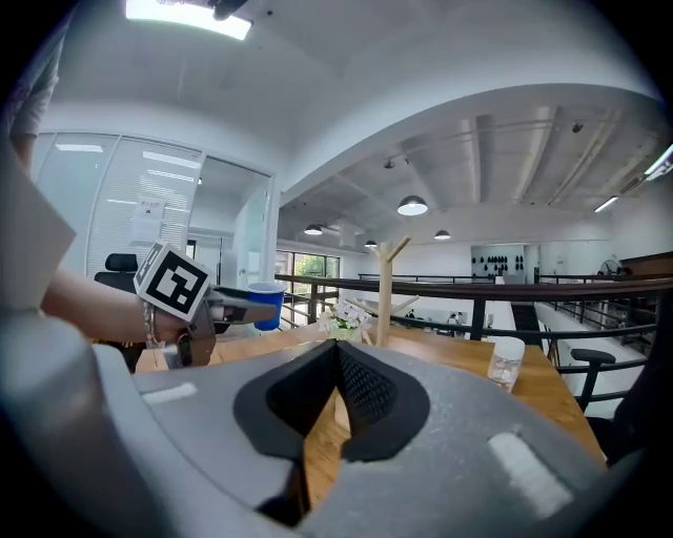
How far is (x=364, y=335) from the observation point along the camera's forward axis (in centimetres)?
48.7

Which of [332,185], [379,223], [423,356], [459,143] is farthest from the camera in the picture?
[379,223]

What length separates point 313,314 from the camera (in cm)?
154.3

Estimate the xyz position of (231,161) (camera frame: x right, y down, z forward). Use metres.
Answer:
(-1.292, -1.249, 1.551)

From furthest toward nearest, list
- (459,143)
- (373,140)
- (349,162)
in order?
(459,143) > (349,162) > (373,140)

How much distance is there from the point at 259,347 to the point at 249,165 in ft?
7.058

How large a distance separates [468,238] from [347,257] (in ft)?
17.606

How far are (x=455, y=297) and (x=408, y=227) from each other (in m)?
6.494

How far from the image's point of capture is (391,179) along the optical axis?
12.562 ft

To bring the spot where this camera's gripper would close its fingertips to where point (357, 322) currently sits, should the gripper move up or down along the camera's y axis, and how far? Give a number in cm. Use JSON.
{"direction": "down", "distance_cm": 14.2}

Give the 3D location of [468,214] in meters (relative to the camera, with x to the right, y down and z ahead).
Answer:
(4.922, -1.793, 4.832)

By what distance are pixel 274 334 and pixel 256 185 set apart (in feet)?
6.808

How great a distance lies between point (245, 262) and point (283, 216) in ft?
11.052

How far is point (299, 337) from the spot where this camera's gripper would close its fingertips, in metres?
0.596

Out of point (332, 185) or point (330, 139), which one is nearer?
point (330, 139)

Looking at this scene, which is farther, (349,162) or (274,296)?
(349,162)

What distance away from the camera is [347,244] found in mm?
5202

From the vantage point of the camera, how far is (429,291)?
809 mm

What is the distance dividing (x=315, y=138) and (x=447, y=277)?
6.159 meters

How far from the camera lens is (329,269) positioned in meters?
7.722

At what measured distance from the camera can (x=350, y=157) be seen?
4.454ft

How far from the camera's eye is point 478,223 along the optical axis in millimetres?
4631

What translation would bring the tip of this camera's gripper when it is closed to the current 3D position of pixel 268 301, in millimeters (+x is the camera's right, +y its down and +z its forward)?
(-105, 10, 139)

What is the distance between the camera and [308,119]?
6.210ft

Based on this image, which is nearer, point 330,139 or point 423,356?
point 423,356

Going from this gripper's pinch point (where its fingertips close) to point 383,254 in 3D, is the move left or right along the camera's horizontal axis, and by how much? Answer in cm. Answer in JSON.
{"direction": "right", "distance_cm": 8.5}

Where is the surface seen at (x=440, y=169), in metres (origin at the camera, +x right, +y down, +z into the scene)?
(2.609, -2.357, 3.277)
